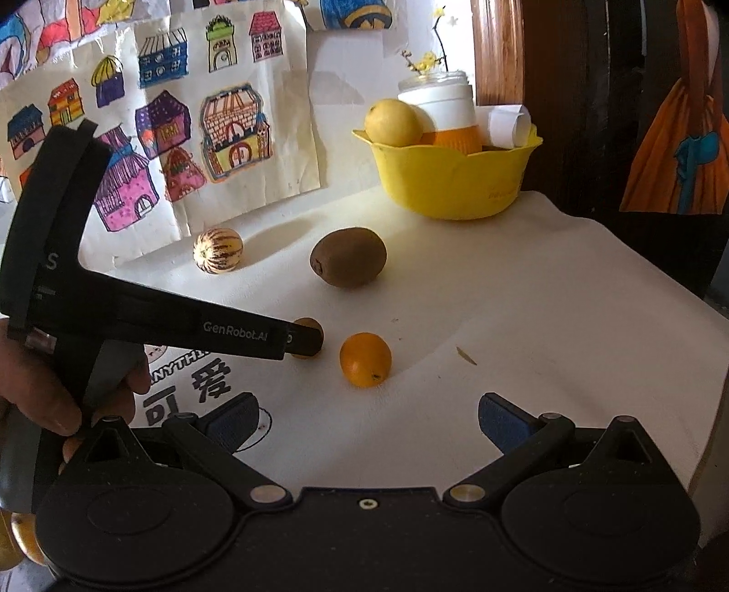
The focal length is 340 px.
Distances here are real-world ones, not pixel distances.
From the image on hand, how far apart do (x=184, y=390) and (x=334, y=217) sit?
264mm

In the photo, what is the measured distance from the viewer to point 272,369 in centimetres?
23.8

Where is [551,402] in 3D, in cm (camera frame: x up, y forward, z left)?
(-5.6, 19.1, -11.7)

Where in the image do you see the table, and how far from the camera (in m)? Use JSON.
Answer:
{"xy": [524, 318], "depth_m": 0.249}

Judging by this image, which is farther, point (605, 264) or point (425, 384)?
point (605, 264)

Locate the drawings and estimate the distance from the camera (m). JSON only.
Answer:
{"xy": [158, 114], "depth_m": 0.257}

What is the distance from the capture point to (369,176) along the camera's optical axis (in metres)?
0.45

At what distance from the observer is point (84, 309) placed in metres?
0.09

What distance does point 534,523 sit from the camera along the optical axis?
45 mm

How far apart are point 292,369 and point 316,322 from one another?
0.04 metres

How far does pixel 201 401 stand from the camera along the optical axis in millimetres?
220

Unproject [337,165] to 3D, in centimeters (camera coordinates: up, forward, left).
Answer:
(19.8, 42.1, 4.1)

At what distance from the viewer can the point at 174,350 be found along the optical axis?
26.1 centimetres

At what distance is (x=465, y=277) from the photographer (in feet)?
0.96

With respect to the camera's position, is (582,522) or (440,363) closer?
(582,522)

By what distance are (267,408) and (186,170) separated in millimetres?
274

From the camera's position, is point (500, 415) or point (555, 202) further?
point (555, 202)

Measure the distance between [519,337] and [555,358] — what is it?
0.03m

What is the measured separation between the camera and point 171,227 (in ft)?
1.08
